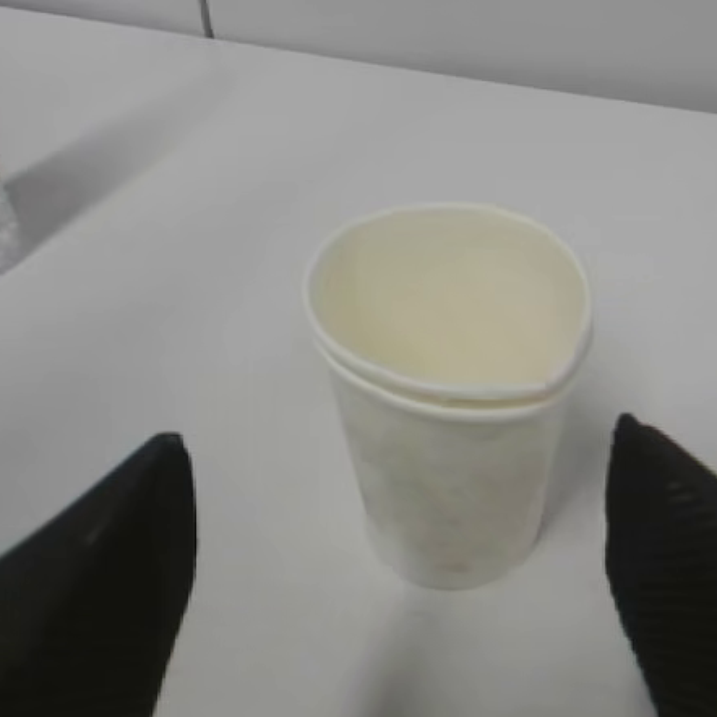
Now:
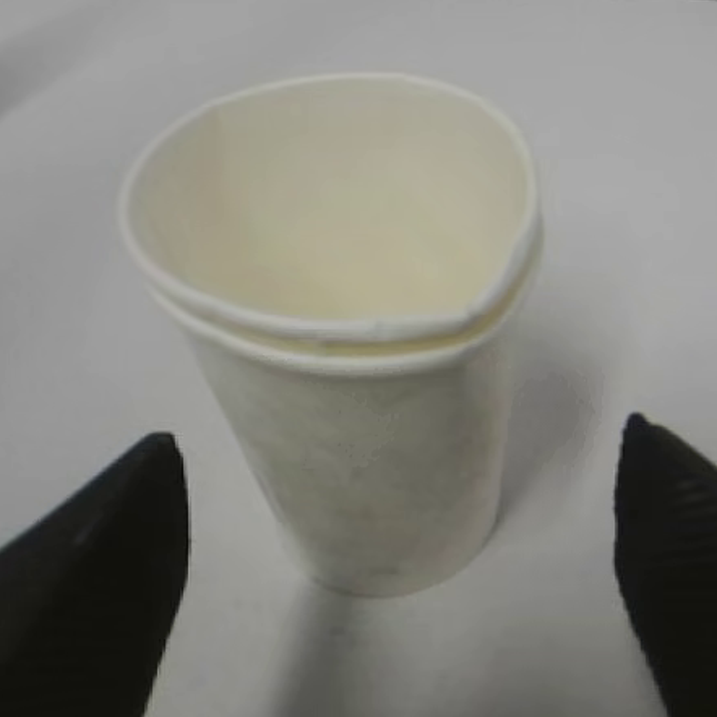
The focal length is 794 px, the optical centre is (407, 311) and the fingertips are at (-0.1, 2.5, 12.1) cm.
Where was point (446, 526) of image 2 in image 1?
[507, 533]
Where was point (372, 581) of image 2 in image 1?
[445, 576]
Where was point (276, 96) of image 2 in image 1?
[396, 216]
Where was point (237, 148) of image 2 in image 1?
[368, 252]
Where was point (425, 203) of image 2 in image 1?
[497, 297]
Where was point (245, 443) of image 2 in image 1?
[361, 461]
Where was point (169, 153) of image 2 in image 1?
[325, 255]
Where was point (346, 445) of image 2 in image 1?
[448, 469]
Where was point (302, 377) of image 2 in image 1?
[427, 420]
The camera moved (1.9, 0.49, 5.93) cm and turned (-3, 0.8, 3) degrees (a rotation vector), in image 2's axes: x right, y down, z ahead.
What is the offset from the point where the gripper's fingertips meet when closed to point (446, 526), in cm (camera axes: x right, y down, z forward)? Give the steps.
Match in image 1: (507, 533)
Lens distortion: small
With the camera's turn undone = (507, 533) rotated by (3, -0.8, -3) degrees = (505, 483)
Disparity in x = 505 - 446 = 59 px
Pixels from centre = 505 - 407 = 98 px
Depth = (focal length * move right - pixels from centre * move ahead) / disparity = (794 * 1.9 - 98 * 5.93) / 59 = (1508.6 - 581.14) / 59 = 927.46 / 59 = 15.7 cm
Right of the camera = (x - centre x) * depth / focal length = (446 - 407) * 15.7 / 794 = 0.8 cm
Down from the camera = (y - centre y) * depth / focal length = (526 - 311) * 15.7 / 794 = 4.3 cm
Offset = (right, down, depth) - fingertips = (0.8, 4.3, 15.7) - (-0.1, 2.5, 12.1) = (0.9, 1.8, 3.6) cm
Between the fingers? no
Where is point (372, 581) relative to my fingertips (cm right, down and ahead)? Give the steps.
Match in image 1: (445, 576)
Lens distortion: small
With the camera's turn undone = (445, 576) rotated by (3, -0.8, -3) degrees = (446, 528)
Disparity in x = 446 - 372 = 74 px
Pixels from centre = 446 - 407 = 39 px
Depth = (focal length * move right - pixels from centre * move ahead) / disparity = (794 * 1.9 - 39 * 5.93) / 74 = (1508.6 - 231.27) / 74 = 1277.33 / 74 = 17.3 cm
Right of the camera = (x - centre x) * depth / focal length = (372 - 407) * 17.3 / 794 = -0.8 cm
Down from the camera = (y - centre y) * depth / focal length = (581 - 311) * 17.3 / 794 = 5.9 cm
Offset = (right, down, depth) - fingertips = (-0.8, 5.9, 17.3) - (-0.1, 2.5, 12.1) = (-0.7, 3.4, 5.2) cm
Between the fingers? no
